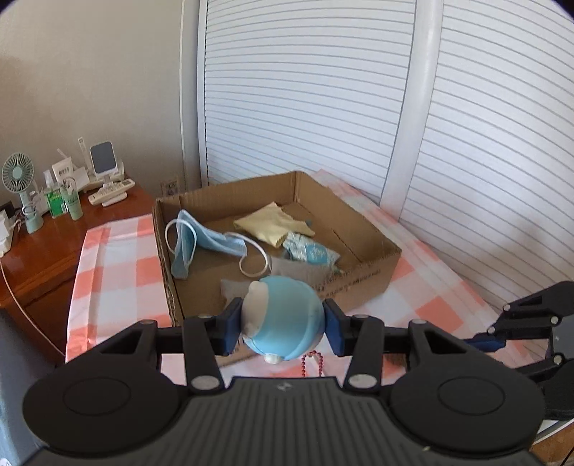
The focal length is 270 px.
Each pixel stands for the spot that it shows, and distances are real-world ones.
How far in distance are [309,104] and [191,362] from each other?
2.130 ft

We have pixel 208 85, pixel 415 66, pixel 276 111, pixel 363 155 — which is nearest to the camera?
pixel 415 66

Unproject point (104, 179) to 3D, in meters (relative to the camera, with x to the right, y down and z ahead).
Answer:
(-0.498, -0.170, 0.608)

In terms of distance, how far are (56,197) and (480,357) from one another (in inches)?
31.38

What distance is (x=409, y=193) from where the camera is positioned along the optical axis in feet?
1.602

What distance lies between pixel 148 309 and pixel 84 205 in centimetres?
49.4

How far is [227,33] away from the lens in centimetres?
64.3

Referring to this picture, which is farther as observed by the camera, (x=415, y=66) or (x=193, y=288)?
(x=415, y=66)

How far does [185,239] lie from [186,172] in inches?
32.36

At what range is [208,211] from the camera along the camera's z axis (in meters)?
0.421

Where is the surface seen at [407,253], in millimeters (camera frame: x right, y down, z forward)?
(203, 22, 407)

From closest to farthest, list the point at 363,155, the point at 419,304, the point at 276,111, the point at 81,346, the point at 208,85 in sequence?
the point at 81,346 → the point at 419,304 → the point at 363,155 → the point at 276,111 → the point at 208,85

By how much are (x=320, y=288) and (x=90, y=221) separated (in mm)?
579

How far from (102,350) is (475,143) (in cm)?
52.3

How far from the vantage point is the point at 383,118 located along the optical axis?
48.8 centimetres

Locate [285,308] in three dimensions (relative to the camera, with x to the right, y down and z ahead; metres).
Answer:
(0.001, 0.032, 0.123)

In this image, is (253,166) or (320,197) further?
(253,166)

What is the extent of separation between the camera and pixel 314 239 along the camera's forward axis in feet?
1.326

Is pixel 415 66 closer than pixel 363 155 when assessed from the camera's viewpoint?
Yes

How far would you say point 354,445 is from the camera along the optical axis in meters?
0.039

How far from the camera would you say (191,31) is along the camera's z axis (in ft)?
2.300

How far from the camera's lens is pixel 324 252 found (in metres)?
0.347

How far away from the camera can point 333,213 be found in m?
0.404
